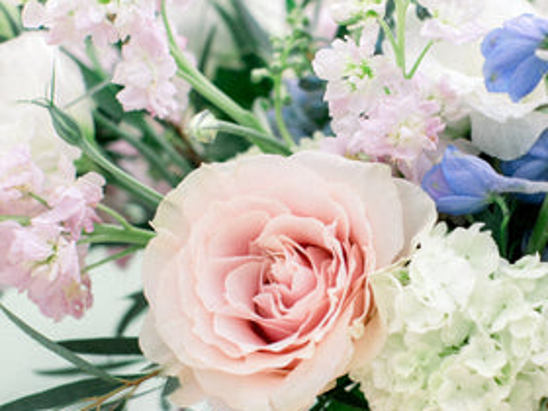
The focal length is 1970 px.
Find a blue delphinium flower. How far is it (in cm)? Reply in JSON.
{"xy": [472, 182], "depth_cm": 76.6}
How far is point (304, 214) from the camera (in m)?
0.78
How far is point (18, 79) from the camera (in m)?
0.82
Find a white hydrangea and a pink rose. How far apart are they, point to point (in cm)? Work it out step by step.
White hydrangea: at (474, 349), depth ≈ 74.5 cm
Pink rose: at (271, 276), depth ≈ 78.0 cm
Difference in the image plane ≈ 8.3 cm
Depth difference = 78.0 - 74.5 = 3.5 cm
Total distance = sqrt(difference in the image plane^2 + depth difference^2) = sqrt(8.3^2 + 3.5^2) = 9.0 cm
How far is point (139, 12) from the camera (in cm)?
75.0
